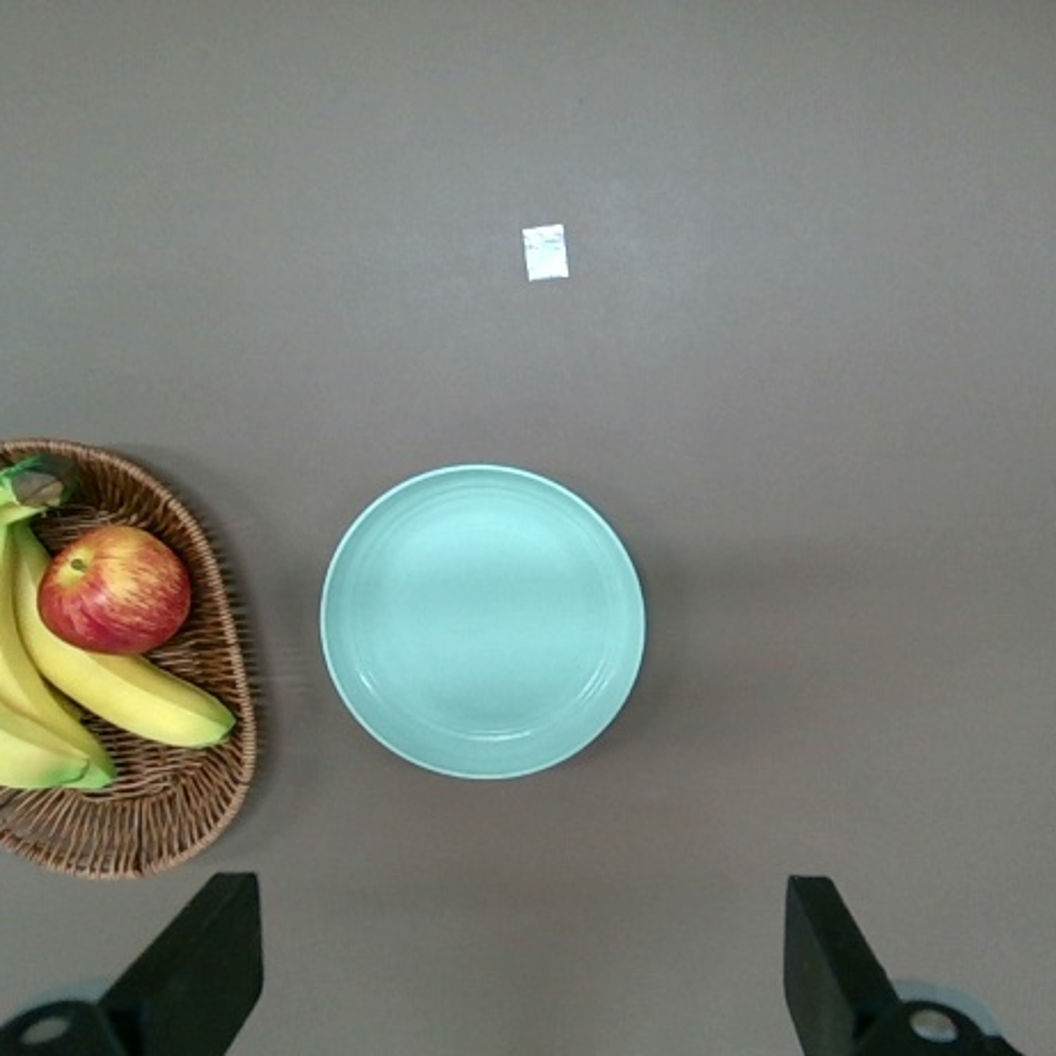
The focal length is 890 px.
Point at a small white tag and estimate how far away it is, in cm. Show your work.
Pixel: (546, 255)
Opposite edges: (543, 225), (548, 280)
Size in the image = √((548 − 543)² + (280 − 225)²) = 55 px
True size ≈ 3.1 cm
Distance = focal length × true size / size in the image = 890 × 3.1 / 55 = 50.2 cm
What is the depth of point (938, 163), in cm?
51.2
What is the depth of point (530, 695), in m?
0.569
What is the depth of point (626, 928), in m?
0.607
